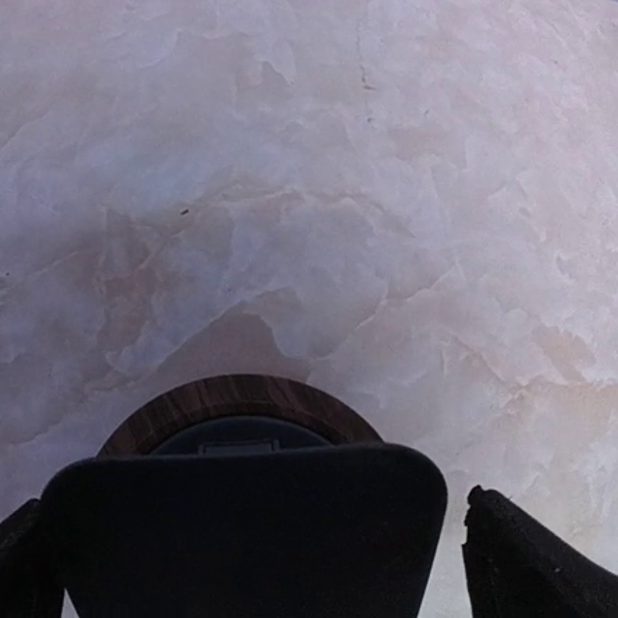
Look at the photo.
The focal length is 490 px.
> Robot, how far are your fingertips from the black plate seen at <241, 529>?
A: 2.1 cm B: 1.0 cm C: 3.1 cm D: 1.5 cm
C
